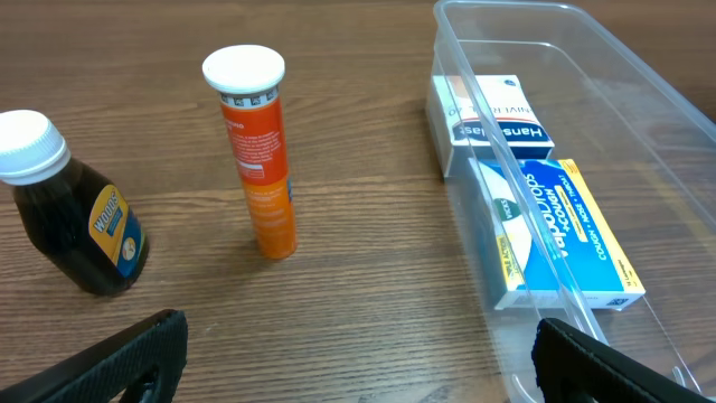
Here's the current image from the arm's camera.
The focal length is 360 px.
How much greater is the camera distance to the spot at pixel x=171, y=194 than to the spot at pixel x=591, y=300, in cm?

around 7.1 cm

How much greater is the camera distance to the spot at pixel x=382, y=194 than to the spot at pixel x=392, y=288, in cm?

around 5.4 cm

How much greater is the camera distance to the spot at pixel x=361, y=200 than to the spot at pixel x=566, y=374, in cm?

around 20.8 cm

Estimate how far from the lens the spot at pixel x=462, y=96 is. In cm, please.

around 26.0 cm

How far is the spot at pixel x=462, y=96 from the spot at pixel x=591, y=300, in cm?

around 15.5 cm

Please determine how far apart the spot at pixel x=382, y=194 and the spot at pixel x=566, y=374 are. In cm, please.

around 22.0 cm

